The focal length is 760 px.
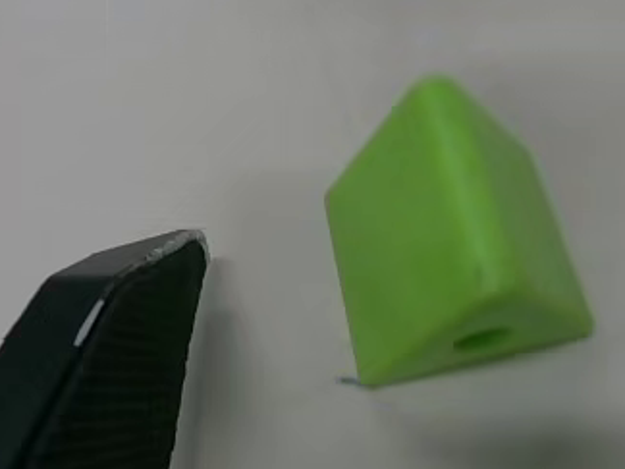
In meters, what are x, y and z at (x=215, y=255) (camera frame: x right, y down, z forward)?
(-0.014, 0.003, 0.111)

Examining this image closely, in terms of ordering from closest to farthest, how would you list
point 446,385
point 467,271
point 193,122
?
point 467,271, point 446,385, point 193,122

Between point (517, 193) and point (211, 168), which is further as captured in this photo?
point (211, 168)

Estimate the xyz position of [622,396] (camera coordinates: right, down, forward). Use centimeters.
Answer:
(4.0, 2.1, 9.5)

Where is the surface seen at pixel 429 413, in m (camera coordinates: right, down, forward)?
(0.015, 0.023, 0.098)

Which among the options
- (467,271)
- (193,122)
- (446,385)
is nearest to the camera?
(467,271)

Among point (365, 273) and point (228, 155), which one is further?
point (228, 155)

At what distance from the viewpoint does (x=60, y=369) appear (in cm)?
6.6

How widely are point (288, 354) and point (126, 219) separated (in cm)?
3.2

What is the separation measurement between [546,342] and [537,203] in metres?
0.02

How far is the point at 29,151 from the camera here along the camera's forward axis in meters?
0.12

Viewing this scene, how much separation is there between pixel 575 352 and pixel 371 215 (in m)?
0.03

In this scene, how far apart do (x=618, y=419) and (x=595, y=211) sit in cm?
3.0

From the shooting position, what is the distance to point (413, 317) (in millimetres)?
85

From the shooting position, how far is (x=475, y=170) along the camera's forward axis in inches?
3.18

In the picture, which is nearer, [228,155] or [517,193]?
[517,193]

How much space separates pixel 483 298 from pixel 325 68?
0.06 m

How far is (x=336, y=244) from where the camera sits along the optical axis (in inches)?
4.15

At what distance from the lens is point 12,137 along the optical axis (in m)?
0.12

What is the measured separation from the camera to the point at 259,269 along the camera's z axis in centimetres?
10.9

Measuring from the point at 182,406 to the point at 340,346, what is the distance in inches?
0.87

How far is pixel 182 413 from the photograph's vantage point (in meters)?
0.10

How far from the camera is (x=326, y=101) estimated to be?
4.69 inches
